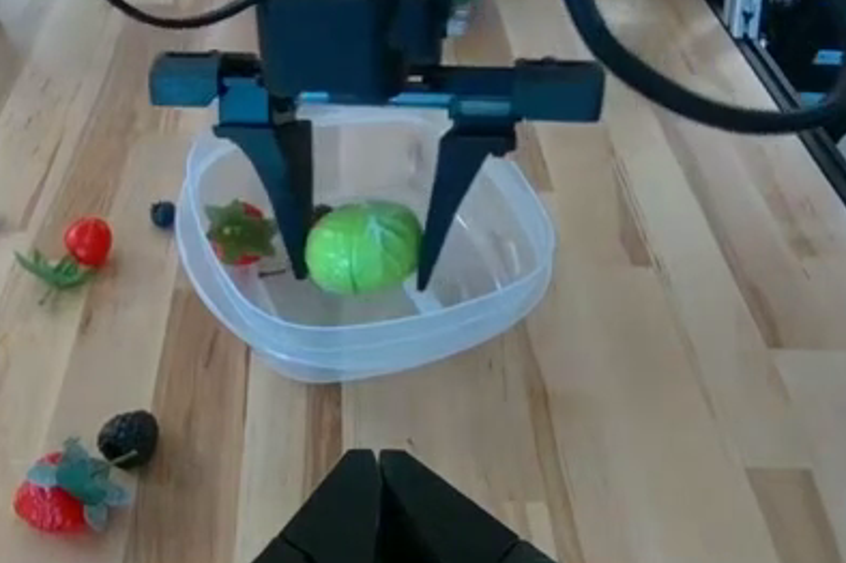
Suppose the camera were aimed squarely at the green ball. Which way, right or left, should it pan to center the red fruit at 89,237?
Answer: left
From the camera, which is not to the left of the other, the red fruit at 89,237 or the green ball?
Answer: the green ball
